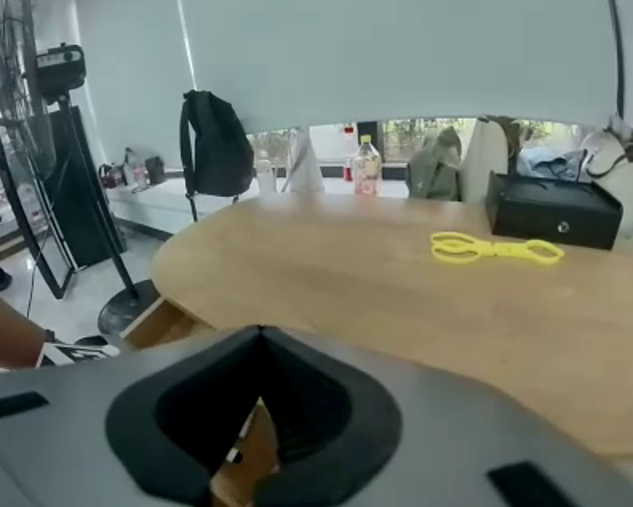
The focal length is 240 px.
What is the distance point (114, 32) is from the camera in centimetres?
91.7

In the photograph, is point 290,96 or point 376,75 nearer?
point 376,75

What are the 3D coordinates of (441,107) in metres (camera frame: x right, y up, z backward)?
(0.429, 0.447, -0.680)

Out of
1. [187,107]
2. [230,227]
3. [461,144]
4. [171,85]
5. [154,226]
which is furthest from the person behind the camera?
[154,226]

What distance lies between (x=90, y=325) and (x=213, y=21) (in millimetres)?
1566

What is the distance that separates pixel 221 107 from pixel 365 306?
921mm

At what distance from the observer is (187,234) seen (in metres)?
0.534

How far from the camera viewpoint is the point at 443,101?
66.8 cm

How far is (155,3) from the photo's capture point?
731mm

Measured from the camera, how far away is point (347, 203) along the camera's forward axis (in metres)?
0.608

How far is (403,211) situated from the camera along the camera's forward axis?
21.19 inches

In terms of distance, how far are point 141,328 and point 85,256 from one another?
151.5 centimetres

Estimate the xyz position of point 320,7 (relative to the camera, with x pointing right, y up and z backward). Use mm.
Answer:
(63, 855, -601)

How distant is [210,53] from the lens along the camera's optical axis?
0.827m

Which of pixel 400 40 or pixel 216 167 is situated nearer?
pixel 400 40

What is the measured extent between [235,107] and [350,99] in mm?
544

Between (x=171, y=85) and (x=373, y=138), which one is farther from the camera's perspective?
(x=171, y=85)

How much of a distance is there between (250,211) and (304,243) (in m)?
0.243

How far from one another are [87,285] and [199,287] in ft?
4.468

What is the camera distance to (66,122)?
474 millimetres

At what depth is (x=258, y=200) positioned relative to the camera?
697mm

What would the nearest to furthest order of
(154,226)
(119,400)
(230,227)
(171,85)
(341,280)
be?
(119,400) < (341,280) < (230,227) < (171,85) < (154,226)

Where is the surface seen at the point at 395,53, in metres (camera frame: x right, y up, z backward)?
(0.293, 0.630, -0.632)
